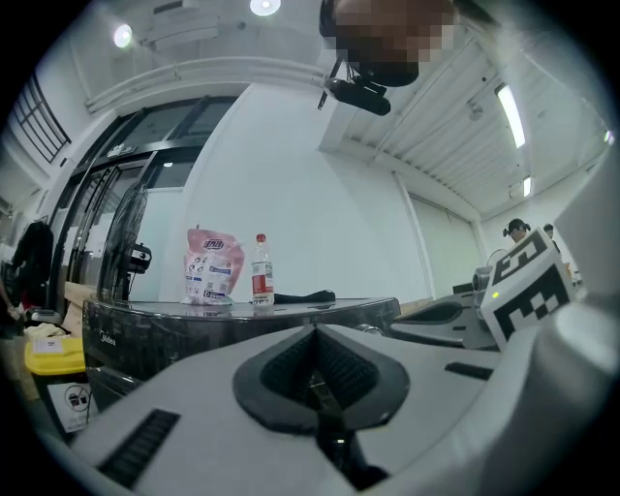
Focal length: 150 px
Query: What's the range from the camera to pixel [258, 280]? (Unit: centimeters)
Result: 40.3
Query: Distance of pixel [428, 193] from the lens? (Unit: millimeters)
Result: 2317
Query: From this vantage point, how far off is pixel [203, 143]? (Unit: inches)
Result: 51.6
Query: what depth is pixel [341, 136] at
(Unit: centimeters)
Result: 127.8
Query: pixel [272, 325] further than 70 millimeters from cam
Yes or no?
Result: yes
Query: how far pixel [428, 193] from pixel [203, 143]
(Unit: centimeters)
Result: 374.4
